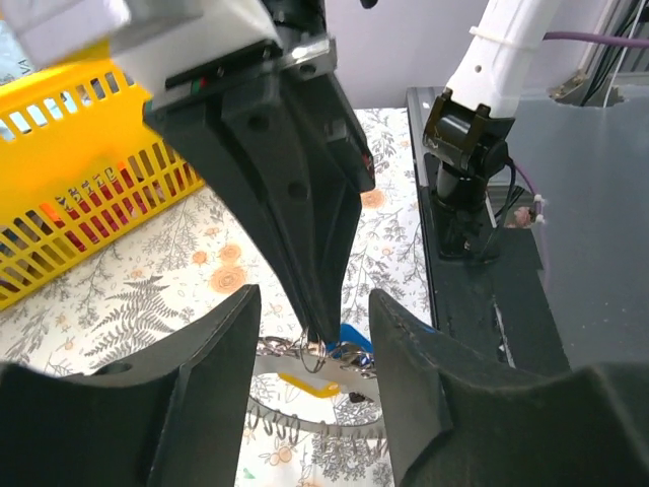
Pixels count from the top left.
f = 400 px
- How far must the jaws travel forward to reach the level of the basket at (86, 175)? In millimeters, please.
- approximately 265 millimeters
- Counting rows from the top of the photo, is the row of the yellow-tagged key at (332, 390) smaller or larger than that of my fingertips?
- larger
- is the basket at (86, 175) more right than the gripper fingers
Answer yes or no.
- no
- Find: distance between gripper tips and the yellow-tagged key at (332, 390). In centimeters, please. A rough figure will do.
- approximately 9 centimeters
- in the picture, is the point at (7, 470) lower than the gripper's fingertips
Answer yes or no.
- yes
